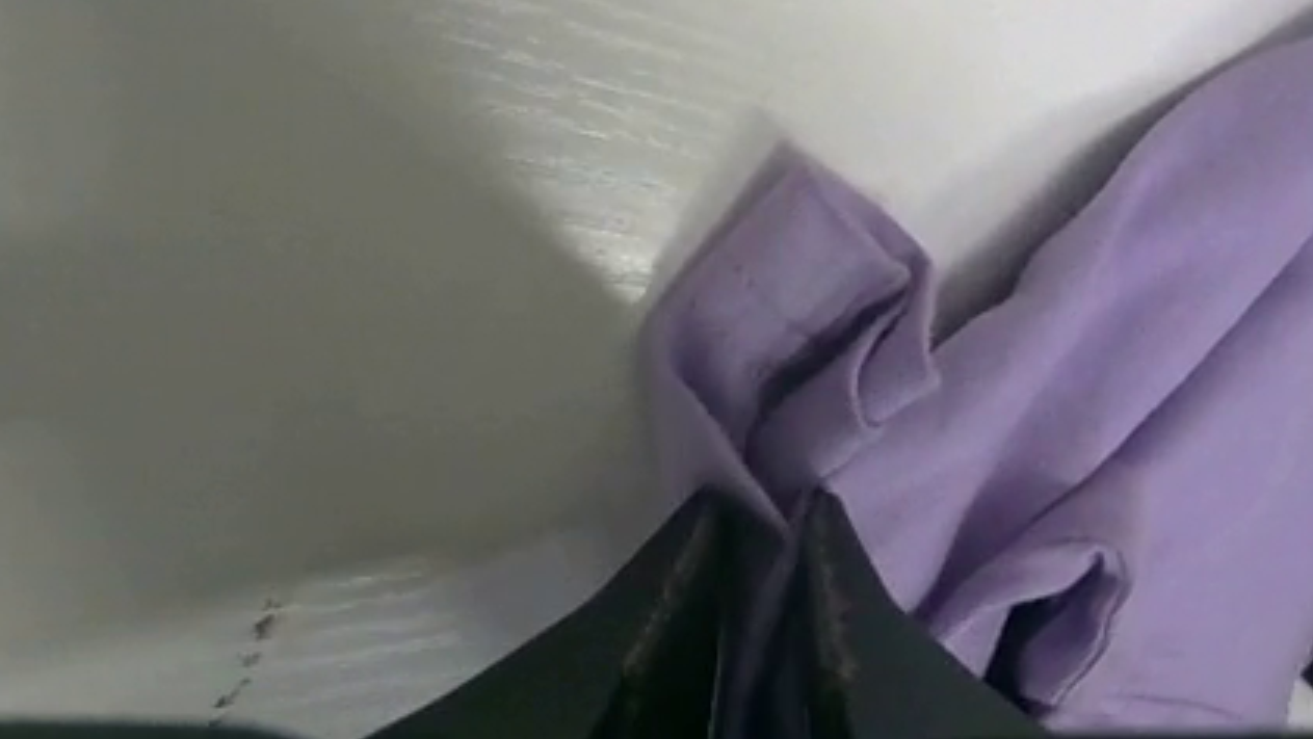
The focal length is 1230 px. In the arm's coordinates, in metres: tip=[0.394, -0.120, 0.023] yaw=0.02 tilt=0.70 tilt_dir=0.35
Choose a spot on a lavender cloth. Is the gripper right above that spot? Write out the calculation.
Lavender cloth: at (1302, 341)
Where the gripper would land: (758, 513)
Gap right in the picture ≈ 0.116 m
Gap up in the picture ≈ -0.024 m, ignoring height (the point only appears above the landing spot because of the viewpoint)
Picture right, in the arm's axes = (cos(yaw), sin(yaw)) = (cos(0.02), sin(0.02)) = (1.000, 0.020)
Picture up, in the arm's axes = (-sin(yaw), cos(yaw)) = (-0.020, 1.000)
Move = gap right × picture right + gap up × picture up = 0.116 × (1.000, 0.020) + (-0.024) × (-0.020, 1.000) = (0.116, -0.022) m
Goal = tip + move = (0.394, -0.120) + (0.116, -0.022) = (0.510, -0.142) m
Length of the move = √(0.116² + (-0.022)²) = 0.118 m
Lined up (within 0.02 m)? 0.118 ≥ 0.02, so no
